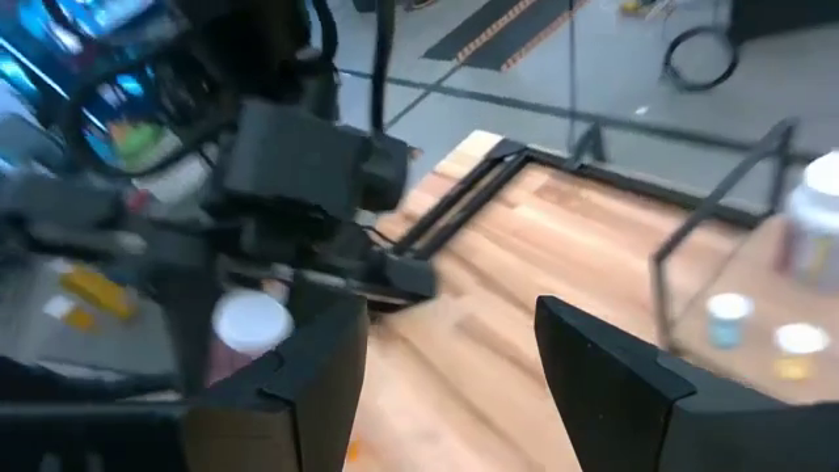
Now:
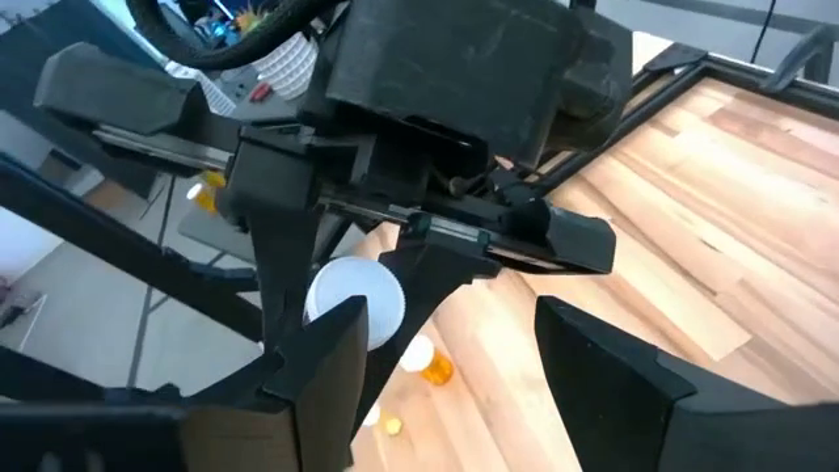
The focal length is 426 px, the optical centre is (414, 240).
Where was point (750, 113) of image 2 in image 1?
[561, 187]
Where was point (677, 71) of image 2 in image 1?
[507, 159]
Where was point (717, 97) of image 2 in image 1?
[538, 177]
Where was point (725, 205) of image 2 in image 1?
[555, 257]
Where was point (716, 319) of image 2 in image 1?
hidden
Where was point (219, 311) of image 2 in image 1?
hidden
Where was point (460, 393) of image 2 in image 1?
[366, 463]
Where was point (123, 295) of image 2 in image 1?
out of view
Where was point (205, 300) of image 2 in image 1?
hidden
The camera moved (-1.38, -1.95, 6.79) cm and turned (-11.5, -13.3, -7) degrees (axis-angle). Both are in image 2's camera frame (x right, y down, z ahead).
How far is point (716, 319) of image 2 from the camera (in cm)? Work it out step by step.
Match in image 1: hidden, so can't triangulate
Estimated depth ~ 42.7 cm
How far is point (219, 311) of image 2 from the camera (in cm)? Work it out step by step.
Match in image 1: hidden, so can't triangulate
Estimated depth ~ 53.3 cm
